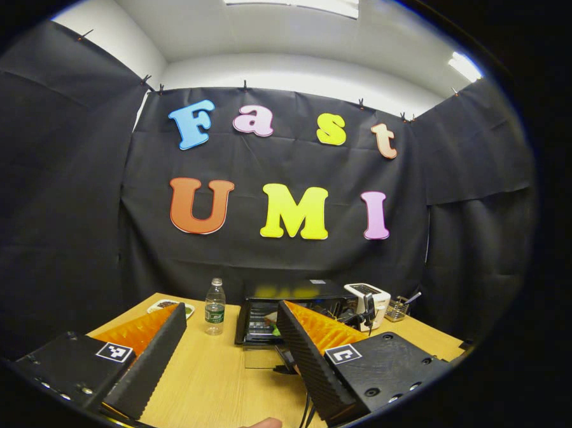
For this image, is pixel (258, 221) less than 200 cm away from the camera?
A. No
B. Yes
B
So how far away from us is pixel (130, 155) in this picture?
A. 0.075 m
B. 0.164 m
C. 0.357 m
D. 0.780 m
D
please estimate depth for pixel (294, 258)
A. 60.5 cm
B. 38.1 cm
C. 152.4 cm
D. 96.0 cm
D
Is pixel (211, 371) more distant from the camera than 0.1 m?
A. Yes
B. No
A
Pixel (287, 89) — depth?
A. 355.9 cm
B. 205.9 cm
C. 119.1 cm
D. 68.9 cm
C
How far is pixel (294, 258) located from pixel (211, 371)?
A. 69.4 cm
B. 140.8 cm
A
